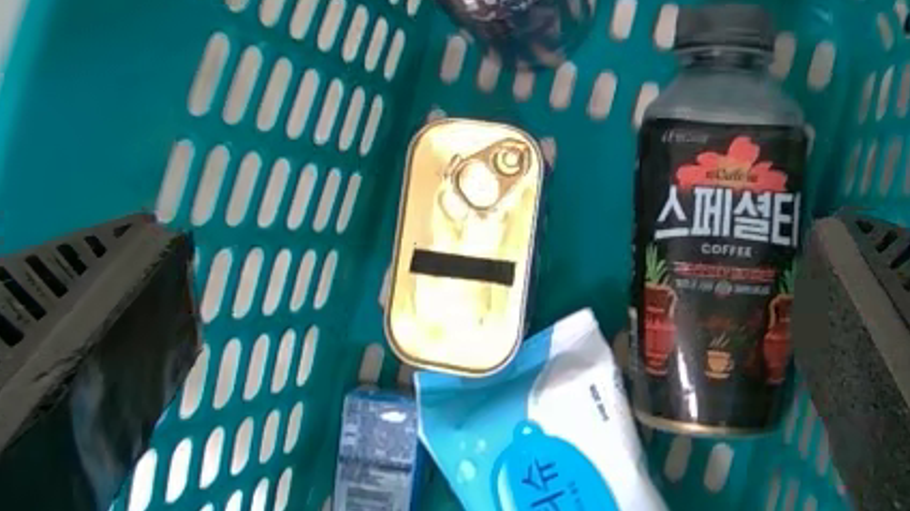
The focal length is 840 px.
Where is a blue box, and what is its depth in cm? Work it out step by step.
Position in the image: (376, 484)
Edge pixels: (336, 475), (417, 485)
Size in pixels = sqrt((417 - 336)^2 + (485 - 475)^2) = 82 px
Actual size ≈ 3.5 cm
Distance = focal length * actual size / size in pixels = 840 * 3.5 / 82 = 35.9 cm
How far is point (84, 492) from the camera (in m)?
0.09
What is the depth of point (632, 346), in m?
0.33
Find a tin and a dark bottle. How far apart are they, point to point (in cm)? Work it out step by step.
Tin: pixel (471, 247), depth ≈ 33.5 cm
Dark bottle: pixel (726, 243), depth ≈ 30.5 cm
Offset in the image plane ≈ 9.6 cm
Depth offset = 33.5 - 30.5 = 3.0 cm
Straight-line distance = sqrt(offset in the image plane^2 + depth offset^2) = sqrt(9.6^2 + 3.0^2) = 10.1 cm
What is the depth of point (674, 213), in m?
0.31
